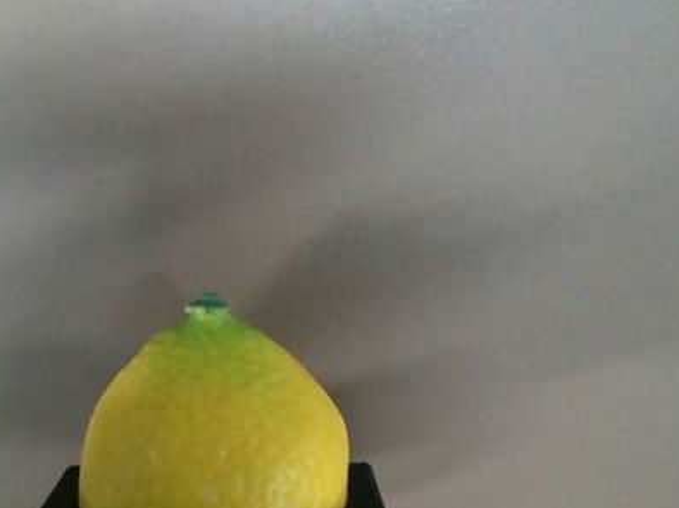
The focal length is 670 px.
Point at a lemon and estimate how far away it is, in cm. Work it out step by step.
Location: (218, 450)
Endpoints: (81, 476), (345, 476)
Apparent span = 345 - 81 = 264 px
True span ≈ 5.1 cm
Distance from the camera = focal length * true span / apparent span = 670 * 5.1 / 264 = 12.9 cm
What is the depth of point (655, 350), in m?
0.188
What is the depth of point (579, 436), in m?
0.197
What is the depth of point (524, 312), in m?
0.185
